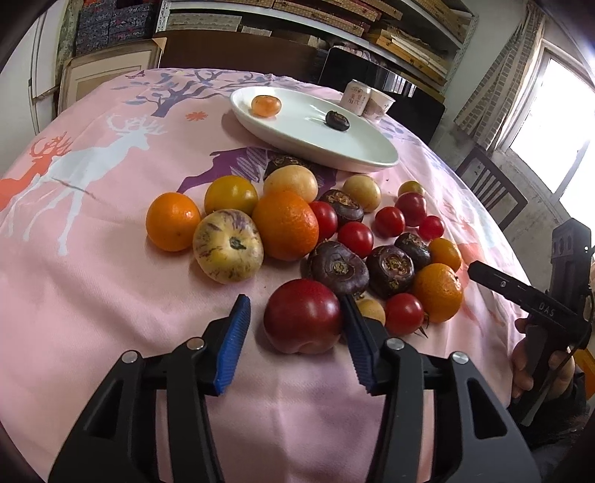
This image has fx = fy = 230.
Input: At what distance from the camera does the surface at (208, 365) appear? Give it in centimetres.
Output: approximately 6.7 centimetres
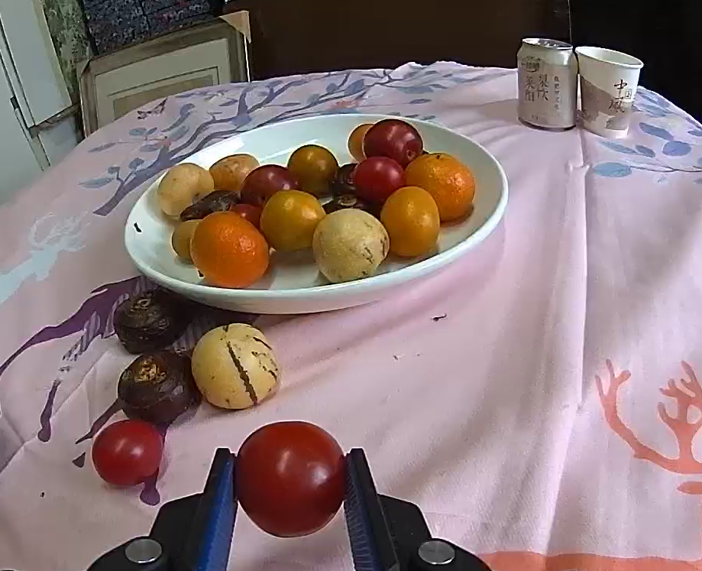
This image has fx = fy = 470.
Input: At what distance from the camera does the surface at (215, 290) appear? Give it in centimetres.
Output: approximately 22.1 centimetres
